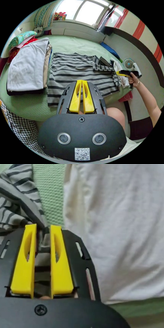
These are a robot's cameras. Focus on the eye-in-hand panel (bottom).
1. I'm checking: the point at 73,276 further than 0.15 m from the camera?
no
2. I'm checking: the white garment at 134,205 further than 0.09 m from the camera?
yes
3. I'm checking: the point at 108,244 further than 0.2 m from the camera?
no
